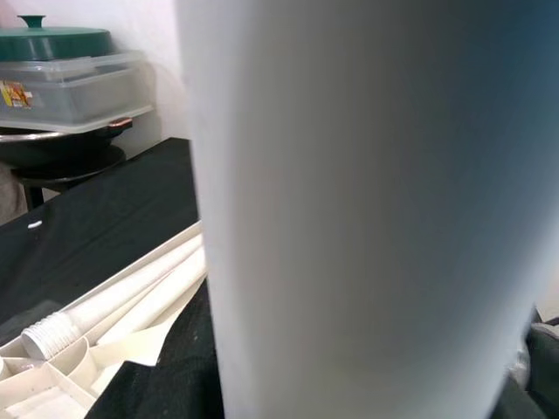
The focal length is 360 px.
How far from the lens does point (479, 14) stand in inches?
1.59

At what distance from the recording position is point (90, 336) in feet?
1.149

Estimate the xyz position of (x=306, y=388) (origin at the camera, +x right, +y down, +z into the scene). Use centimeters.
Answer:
(0.4, 3.1, 6.2)

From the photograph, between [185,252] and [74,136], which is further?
[74,136]

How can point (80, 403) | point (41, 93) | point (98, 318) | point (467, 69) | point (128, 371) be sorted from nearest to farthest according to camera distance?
point (467, 69)
point (128, 371)
point (80, 403)
point (98, 318)
point (41, 93)

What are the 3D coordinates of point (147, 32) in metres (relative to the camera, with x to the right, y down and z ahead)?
(-0.294, -0.394, 0.780)

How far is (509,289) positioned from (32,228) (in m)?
0.705

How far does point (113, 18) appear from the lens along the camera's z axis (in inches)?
30.66

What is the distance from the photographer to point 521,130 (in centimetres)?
4.6

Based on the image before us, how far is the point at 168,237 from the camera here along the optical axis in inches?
21.02

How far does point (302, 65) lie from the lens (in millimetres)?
45

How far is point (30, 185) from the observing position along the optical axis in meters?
0.705

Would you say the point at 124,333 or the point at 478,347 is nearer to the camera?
the point at 478,347

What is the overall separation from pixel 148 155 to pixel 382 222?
884 millimetres

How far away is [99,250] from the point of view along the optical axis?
0.516 meters

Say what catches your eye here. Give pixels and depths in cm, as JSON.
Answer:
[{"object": "green-lidded container", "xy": [62, 70], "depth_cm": 61.0}, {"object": "leg", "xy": [367, 209], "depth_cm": 4.9}]

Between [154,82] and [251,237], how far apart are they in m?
0.884

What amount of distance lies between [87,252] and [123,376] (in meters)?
0.514
